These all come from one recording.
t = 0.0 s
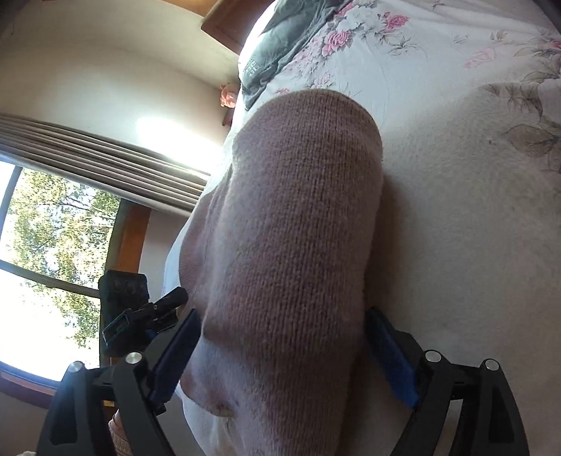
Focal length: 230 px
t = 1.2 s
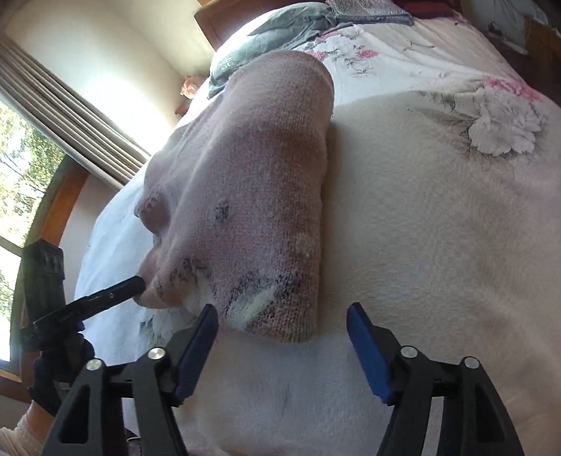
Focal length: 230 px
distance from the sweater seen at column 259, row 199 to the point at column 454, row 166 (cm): 18.1
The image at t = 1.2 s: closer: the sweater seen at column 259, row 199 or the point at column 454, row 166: sweater seen at column 259, row 199
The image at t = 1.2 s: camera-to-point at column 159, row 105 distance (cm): 155.5
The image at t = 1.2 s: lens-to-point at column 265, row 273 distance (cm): 12.3
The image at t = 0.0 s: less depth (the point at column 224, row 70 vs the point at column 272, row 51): point at column 272, row 51
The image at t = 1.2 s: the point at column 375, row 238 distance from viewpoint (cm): 14.9
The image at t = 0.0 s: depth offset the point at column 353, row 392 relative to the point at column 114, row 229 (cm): -107.5
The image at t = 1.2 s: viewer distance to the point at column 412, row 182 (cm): 16.2
